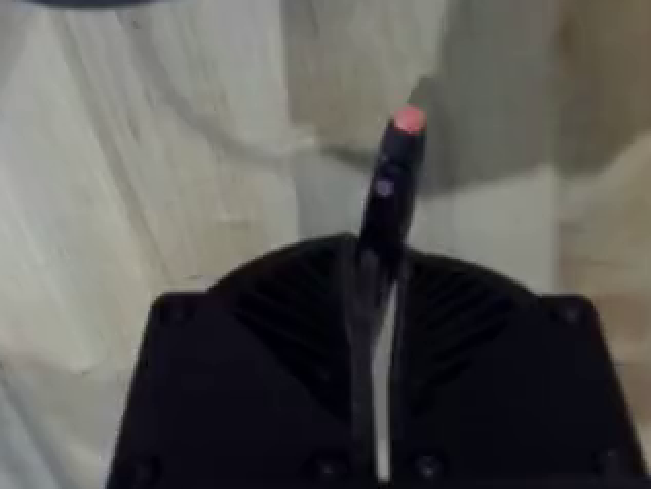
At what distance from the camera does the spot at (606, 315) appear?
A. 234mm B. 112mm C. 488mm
A. 234mm

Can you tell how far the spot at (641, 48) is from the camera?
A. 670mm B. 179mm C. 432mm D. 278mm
B. 179mm

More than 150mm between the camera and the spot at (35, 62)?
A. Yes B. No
A. Yes

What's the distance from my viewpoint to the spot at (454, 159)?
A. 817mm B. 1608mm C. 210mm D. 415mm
C. 210mm

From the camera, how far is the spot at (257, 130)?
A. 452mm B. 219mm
B. 219mm

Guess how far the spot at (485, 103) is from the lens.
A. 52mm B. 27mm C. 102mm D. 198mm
D. 198mm

